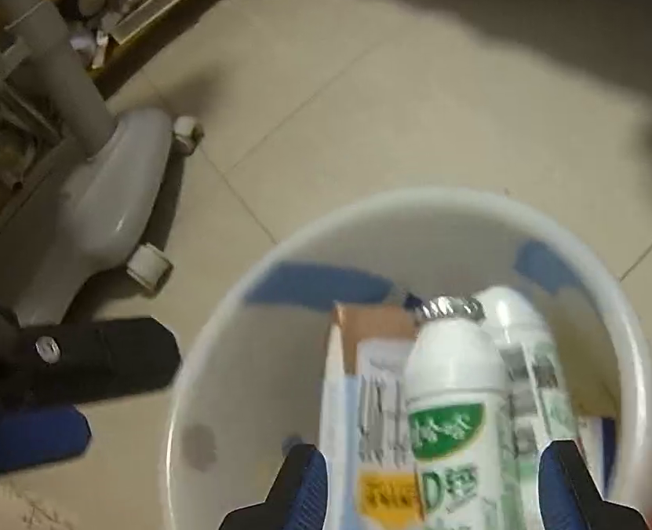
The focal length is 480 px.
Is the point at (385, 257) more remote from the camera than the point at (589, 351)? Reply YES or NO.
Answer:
YES
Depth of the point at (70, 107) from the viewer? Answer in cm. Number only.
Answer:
75.1
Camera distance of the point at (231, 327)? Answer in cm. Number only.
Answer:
23.1
